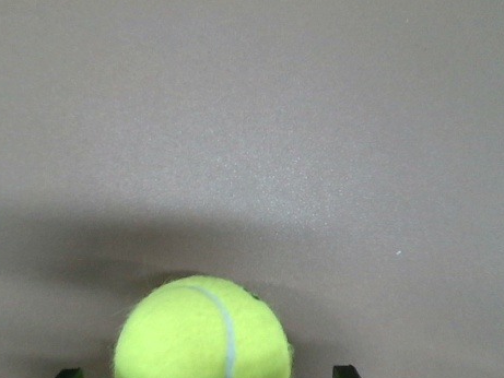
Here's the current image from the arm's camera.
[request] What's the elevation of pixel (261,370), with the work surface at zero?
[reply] 4.7 cm
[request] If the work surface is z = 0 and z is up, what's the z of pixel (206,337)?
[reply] 4.8 cm
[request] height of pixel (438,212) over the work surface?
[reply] 0.0 cm
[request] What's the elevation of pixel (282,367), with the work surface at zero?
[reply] 3.9 cm
